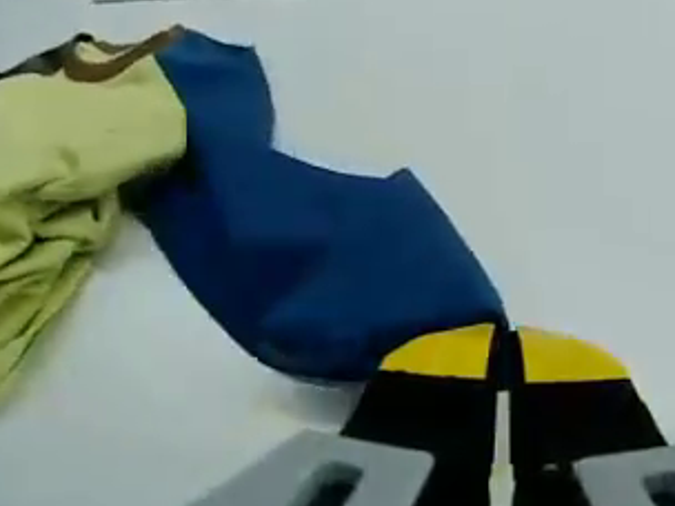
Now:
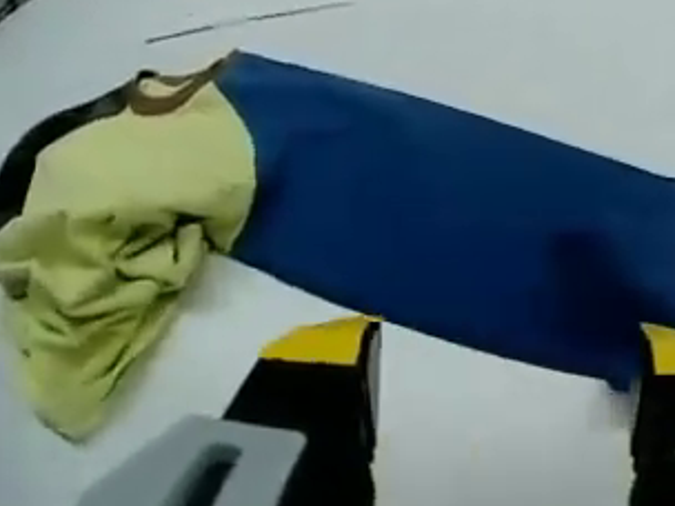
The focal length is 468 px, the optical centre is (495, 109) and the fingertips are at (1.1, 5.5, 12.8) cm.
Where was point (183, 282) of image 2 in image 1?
[99, 244]
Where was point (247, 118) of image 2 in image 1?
[182, 97]
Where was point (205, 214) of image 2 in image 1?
[125, 189]
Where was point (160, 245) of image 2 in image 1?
[79, 209]
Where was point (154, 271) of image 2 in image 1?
[71, 231]
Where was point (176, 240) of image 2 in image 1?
[95, 209]
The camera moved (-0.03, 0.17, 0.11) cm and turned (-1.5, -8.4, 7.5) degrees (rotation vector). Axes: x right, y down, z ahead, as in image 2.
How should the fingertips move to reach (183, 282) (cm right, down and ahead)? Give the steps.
Match in image 1: (99, 244)
Lens distortion: too large to triangulate
Depth by eye ≈ 18.9 cm
Right of the camera ≈ -16.0 cm
Down from the camera ≈ 8.9 cm
Offset = (right, down, depth) − fingertips = (-16.0, 8.9, 18.9) − (1.1, 5.5, 12.8) = (-17.1, 3.4, 6.1) cm
Between the fingers? no
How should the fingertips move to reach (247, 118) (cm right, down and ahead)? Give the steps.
Match in image 1: (182, 97)
Lens distortion: too large to triangulate
Depth by eye ≈ 29.3 cm
Right of the camera ≈ -17.2 cm
Down from the camera ≈ 0.7 cm
Offset = (right, down, depth) − fingertips = (-17.2, 0.7, 29.3) − (1.1, 5.5, 12.8) = (-18.3, -4.8, 16.5) cm
Between the fingers? no
